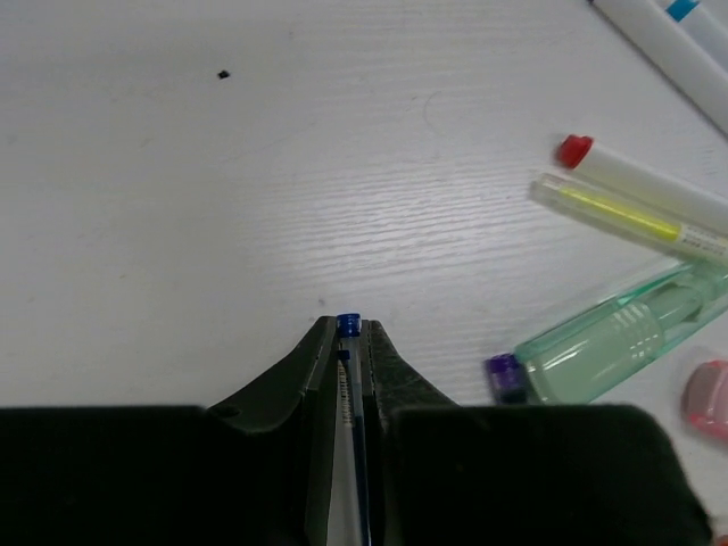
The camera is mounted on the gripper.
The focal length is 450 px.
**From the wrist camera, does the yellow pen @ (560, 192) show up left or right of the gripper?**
right

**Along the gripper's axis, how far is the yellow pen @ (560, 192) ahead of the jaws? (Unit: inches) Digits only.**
1.8

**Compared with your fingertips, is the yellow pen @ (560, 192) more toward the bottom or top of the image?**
top

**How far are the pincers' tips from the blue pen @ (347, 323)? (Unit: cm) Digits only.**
0.4

